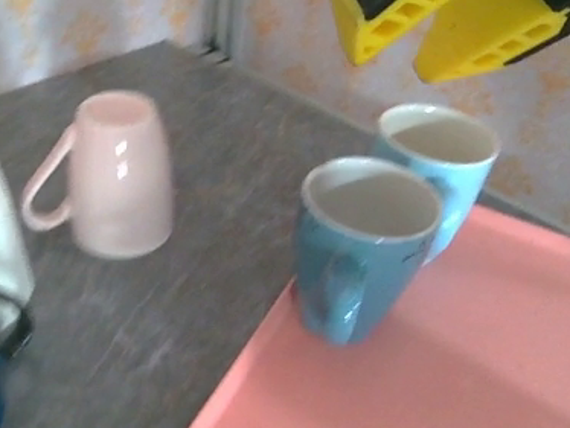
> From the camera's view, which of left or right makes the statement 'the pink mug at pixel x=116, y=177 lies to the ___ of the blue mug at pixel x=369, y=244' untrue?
right
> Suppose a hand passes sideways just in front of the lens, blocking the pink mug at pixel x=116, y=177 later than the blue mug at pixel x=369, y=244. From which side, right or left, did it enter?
right
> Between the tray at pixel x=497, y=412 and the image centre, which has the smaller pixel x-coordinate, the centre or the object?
the centre
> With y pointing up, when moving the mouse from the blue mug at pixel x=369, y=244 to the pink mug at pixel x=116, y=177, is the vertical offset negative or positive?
positive
